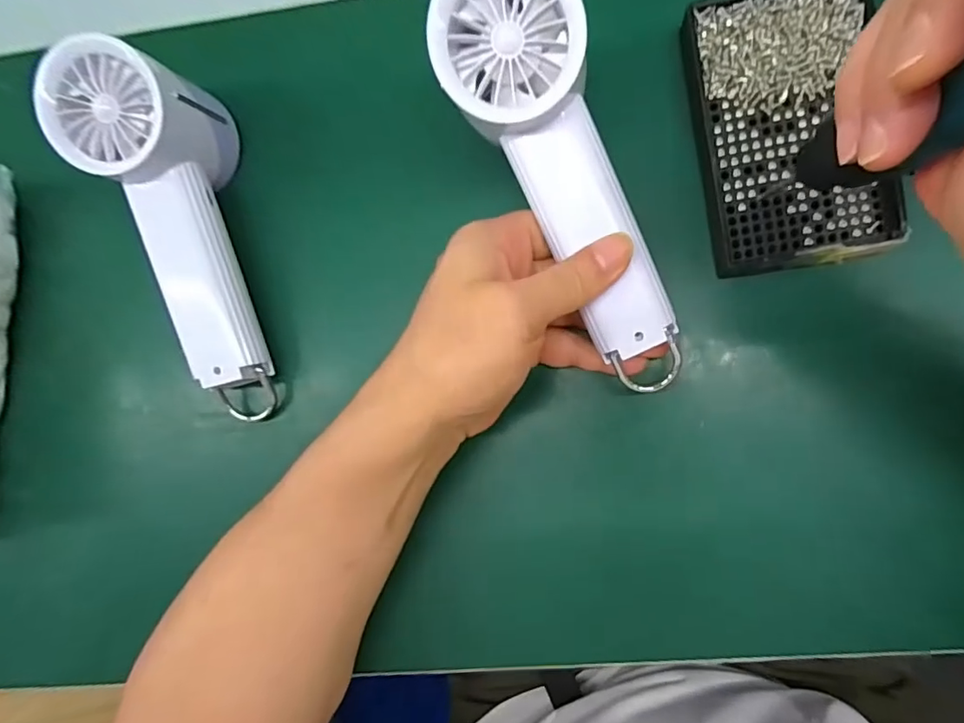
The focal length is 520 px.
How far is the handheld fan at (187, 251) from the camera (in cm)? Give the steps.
Opposite edges: (51, 46), (277, 414)
Actual span ≈ 24.0 cm
Span in pixels = √((277 - 51)² + (414 - 46)²) = 432 px
Distance = focal length · actual span / span in pixels = 520 · 24.0 / 432 = 28.9 cm
